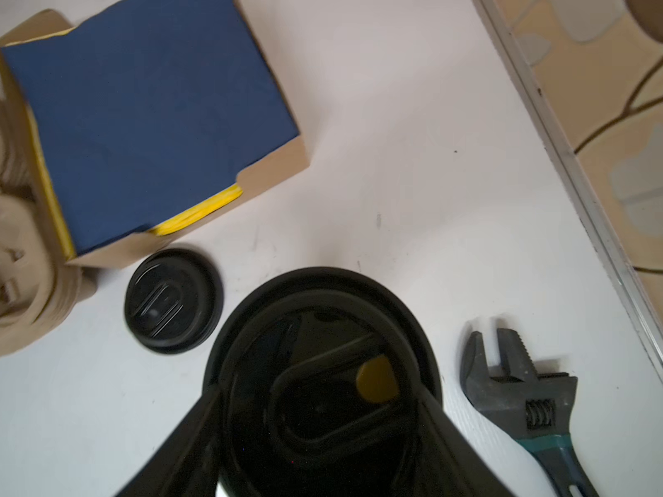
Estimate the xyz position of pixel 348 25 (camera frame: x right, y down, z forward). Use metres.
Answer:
(0.017, -0.219, 0.287)

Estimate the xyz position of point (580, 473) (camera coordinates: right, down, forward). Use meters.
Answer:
(0.187, 0.160, 0.225)

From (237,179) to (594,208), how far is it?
0.367 m

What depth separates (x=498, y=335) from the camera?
9.52 inches

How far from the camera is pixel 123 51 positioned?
0.756ft

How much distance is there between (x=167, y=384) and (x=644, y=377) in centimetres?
40.3

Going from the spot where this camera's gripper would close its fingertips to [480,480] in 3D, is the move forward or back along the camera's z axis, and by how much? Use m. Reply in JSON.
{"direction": "back", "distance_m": 0.034}

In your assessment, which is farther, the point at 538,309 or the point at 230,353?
the point at 538,309

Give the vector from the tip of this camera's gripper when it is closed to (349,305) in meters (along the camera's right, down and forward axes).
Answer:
(0.012, -0.030, 0.001)

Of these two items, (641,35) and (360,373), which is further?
(641,35)

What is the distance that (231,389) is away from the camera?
0.302ft

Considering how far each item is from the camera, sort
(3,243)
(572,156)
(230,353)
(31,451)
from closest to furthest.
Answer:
(230,353) → (3,243) → (31,451) → (572,156)

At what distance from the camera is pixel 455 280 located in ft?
0.835

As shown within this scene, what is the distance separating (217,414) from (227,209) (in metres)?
0.199

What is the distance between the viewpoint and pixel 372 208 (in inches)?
10.33

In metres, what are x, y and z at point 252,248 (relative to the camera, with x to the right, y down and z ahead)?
(-0.074, -0.001, 0.257)

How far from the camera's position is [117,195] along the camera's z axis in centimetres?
21.6

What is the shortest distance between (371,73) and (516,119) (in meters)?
0.145

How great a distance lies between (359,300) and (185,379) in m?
0.221

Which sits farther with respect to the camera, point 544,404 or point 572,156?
point 572,156

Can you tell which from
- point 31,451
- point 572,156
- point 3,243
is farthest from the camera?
point 572,156

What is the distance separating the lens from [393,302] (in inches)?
4.05

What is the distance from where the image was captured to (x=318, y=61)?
282mm

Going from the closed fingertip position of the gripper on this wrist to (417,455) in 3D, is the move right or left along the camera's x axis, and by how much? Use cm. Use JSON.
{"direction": "right", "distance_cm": 3.2}

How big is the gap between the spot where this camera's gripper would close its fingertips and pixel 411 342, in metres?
0.039

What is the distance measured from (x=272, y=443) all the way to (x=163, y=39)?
30.0cm

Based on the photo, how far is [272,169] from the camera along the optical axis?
0.764 feet
